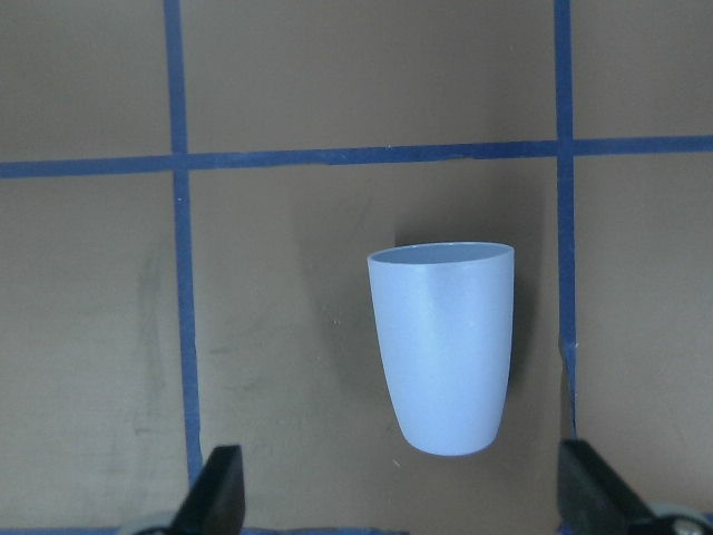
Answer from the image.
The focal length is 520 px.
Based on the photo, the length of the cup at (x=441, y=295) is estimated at 121 millimetres.
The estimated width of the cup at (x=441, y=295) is 69 millimetres.
